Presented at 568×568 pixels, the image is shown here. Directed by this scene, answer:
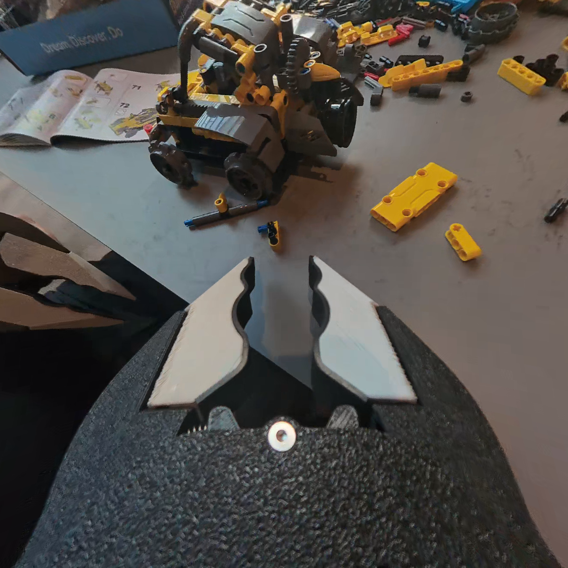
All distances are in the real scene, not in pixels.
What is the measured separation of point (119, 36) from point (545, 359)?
59.2 centimetres

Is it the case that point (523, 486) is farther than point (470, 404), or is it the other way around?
point (523, 486)

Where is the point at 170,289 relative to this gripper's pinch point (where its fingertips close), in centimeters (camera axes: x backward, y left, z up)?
(-2.9, 8.6, -1.8)

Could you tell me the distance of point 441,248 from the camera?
15.1cm

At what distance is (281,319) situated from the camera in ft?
0.51

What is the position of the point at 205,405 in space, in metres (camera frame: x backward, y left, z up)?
(-0.063, 0.021, -0.032)

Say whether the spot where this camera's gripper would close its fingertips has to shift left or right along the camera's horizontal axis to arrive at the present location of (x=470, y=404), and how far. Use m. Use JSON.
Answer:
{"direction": "right", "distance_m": 0.049}

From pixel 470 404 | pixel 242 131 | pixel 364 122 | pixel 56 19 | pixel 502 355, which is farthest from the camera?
pixel 56 19

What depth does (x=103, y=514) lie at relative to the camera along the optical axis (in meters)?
0.04

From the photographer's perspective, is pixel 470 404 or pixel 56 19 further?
pixel 56 19

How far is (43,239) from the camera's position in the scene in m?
0.20

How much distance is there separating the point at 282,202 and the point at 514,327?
0.544 ft

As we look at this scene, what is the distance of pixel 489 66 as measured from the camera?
203mm

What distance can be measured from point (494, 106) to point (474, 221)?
0.11m

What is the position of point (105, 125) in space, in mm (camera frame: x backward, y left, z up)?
(-291, 218, 193)

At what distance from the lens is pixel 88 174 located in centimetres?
26.7

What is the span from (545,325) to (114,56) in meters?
0.60

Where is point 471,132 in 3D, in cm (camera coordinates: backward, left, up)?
(-18.1, -14.2, 11.5)

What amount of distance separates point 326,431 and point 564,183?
21.6 cm

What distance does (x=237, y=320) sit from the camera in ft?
0.29

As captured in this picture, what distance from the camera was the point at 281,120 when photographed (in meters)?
0.16

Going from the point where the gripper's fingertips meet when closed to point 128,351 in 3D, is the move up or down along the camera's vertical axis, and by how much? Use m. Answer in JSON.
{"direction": "down", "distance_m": 0.091}

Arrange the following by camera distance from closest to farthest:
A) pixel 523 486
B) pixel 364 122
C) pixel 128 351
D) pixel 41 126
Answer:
pixel 523 486, pixel 364 122, pixel 128 351, pixel 41 126

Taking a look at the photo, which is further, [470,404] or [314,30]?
[314,30]

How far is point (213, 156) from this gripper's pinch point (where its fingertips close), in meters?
0.12

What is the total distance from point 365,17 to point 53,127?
408 mm

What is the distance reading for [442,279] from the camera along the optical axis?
5.63 inches
